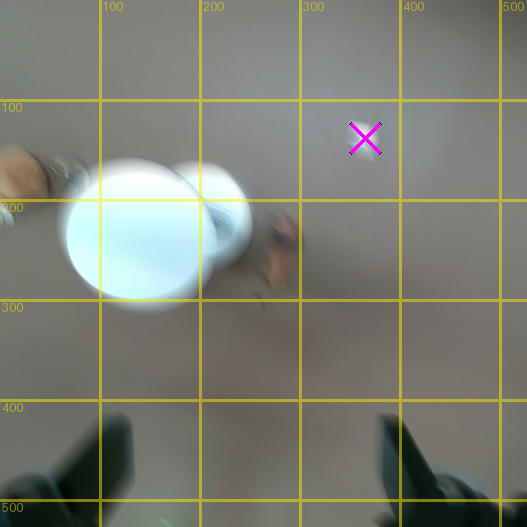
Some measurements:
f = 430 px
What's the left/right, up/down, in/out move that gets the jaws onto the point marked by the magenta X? right 4.4 inches / up 7.5 inches / forward 15.1 inches
